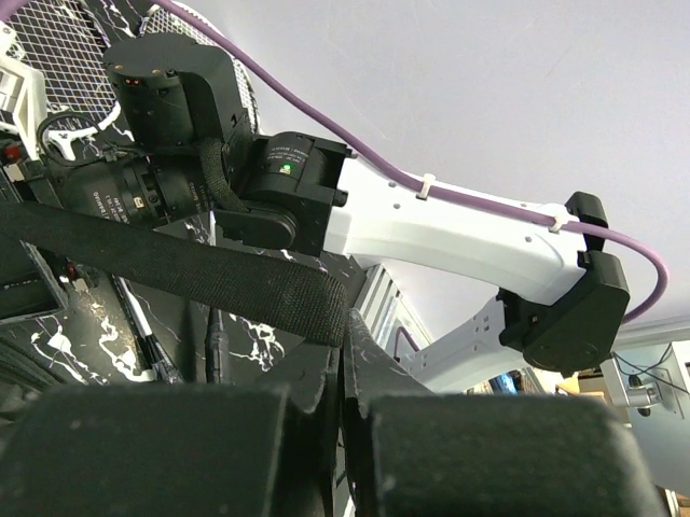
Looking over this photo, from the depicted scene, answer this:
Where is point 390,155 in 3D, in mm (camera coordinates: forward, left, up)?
(707, -74, 180)

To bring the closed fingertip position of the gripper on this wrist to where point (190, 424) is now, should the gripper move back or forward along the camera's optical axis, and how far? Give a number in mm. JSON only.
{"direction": "back", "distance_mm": 113}

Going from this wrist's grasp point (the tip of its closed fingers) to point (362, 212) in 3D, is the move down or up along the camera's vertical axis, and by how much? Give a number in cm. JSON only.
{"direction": "up", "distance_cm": 5.2}

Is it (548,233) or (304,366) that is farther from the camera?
(548,233)

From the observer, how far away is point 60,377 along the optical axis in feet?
1.183

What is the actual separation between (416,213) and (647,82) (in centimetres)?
46.8

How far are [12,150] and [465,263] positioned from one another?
0.961ft

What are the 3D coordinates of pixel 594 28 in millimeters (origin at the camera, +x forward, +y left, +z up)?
(520, -311, 293)

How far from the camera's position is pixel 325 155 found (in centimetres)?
30.5

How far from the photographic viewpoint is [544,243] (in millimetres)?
288

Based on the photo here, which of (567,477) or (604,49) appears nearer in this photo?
(567,477)

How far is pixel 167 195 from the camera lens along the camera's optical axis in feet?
0.940

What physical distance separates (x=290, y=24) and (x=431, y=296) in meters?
0.557

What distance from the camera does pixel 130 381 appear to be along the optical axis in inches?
15.98

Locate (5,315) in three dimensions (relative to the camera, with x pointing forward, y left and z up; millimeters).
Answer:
(263, 216, -33)

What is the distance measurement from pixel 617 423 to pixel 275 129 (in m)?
0.736

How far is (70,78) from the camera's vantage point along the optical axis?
44.6cm

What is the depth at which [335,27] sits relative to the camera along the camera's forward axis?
2.010ft

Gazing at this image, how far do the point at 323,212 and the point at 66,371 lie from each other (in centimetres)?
27.9

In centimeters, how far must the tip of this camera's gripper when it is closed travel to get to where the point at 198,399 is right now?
11.1

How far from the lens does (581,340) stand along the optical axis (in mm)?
315

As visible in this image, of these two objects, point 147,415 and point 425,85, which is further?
point 425,85

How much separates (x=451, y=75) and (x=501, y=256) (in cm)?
41.2

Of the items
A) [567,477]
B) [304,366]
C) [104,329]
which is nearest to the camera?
[567,477]

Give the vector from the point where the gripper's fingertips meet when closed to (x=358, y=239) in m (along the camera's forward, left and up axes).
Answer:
(0.148, -0.010, 0.035)

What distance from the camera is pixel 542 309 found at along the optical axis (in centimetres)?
32.4

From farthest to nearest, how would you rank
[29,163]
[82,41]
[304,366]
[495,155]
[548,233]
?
[495,155]
[82,41]
[548,233]
[29,163]
[304,366]
